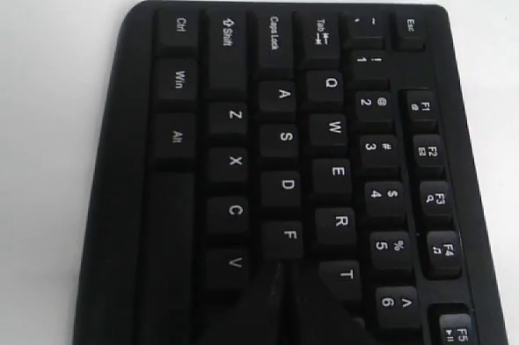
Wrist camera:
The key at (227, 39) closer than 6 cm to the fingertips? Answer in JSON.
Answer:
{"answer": false}
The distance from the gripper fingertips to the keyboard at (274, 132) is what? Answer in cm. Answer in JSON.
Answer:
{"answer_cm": 7.1}
